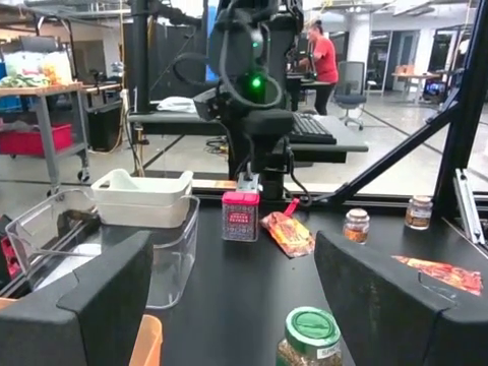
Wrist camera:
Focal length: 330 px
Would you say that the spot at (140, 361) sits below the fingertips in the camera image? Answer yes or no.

Yes

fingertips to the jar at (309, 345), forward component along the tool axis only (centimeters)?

10.5

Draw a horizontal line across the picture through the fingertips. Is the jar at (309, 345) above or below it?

Below

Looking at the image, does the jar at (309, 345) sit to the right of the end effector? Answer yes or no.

Yes

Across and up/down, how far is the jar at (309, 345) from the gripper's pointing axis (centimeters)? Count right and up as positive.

7.2, -15.2

